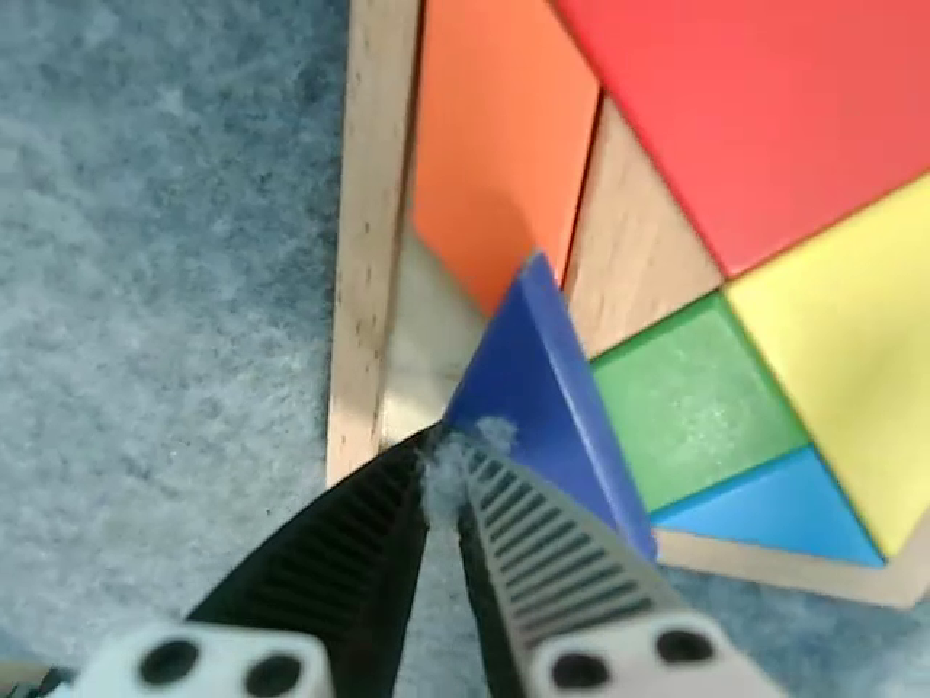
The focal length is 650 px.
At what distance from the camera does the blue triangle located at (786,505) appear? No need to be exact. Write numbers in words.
One hundred twenty-two millimetres.
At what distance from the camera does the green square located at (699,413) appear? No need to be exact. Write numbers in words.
One hundred fourteen millimetres.
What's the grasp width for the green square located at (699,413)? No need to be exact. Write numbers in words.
Twenty-seven millimetres.
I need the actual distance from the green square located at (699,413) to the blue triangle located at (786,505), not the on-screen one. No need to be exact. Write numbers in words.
Twenty-seven millimetres.
